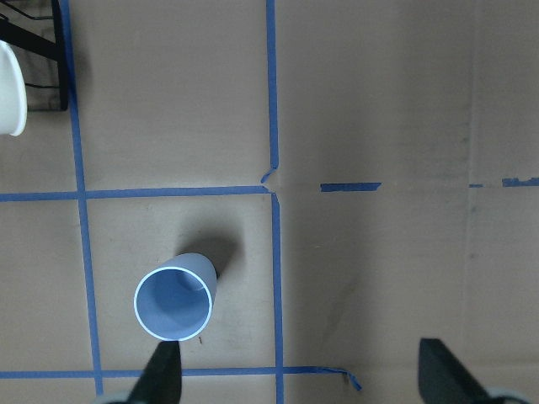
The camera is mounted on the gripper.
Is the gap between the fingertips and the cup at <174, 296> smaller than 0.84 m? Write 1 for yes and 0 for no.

1

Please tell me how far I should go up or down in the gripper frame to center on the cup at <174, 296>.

down by 0.089 m

